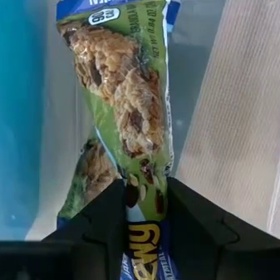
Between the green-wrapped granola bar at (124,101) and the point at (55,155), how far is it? 9.5 centimeters.
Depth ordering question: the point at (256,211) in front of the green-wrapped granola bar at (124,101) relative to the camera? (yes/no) No.
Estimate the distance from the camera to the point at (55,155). 16.8 centimeters.
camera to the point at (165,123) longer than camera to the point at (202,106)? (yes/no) No.
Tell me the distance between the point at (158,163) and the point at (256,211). 10.9 centimeters.
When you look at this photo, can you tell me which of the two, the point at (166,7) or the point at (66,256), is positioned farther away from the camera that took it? The point at (166,7).
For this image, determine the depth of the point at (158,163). 9.1 centimeters.
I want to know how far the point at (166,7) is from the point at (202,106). 7.3 centimeters.
